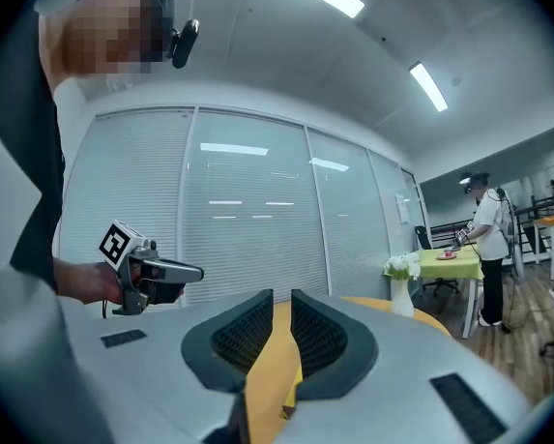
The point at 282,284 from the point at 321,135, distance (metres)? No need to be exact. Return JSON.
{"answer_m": 1.6}
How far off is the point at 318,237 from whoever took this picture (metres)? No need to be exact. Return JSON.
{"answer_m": 1.2}
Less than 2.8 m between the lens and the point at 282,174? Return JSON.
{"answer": true}
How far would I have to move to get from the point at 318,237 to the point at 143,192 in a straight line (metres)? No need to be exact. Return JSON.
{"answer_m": 1.4}
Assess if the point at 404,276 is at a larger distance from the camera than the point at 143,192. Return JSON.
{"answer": false}
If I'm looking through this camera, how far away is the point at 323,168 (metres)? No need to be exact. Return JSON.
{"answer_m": 1.4}
